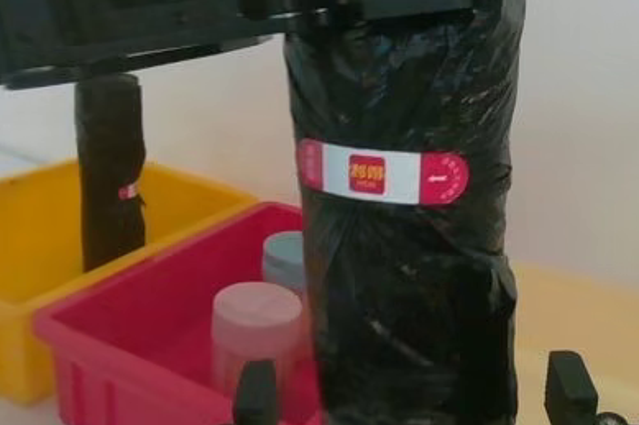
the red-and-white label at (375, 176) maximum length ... 3.4 centimetres
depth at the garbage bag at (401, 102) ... 11.9 centimetres
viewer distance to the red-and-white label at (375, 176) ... 12.5 centimetres
